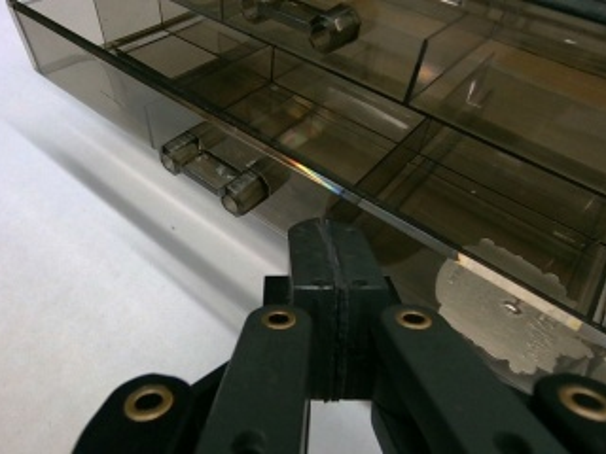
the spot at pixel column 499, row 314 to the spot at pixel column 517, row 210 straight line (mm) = 119
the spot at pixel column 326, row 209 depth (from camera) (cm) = 9.4
